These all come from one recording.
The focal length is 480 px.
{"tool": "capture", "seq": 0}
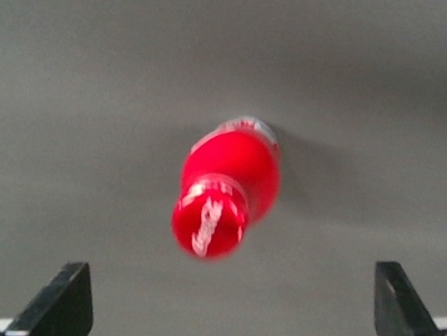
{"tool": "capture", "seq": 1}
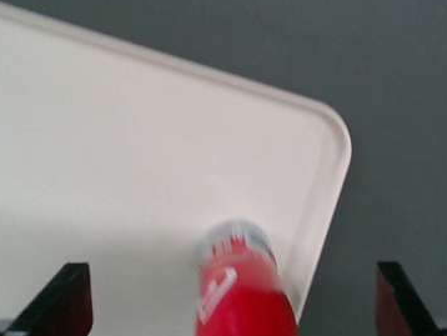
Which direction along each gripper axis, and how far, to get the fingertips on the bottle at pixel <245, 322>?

0.4 centimetres right, 5.6 centimetres down, 6.1 centimetres forward

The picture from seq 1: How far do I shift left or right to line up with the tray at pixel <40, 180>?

13.4 centimetres left

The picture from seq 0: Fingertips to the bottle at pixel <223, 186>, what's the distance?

4.6 centimetres

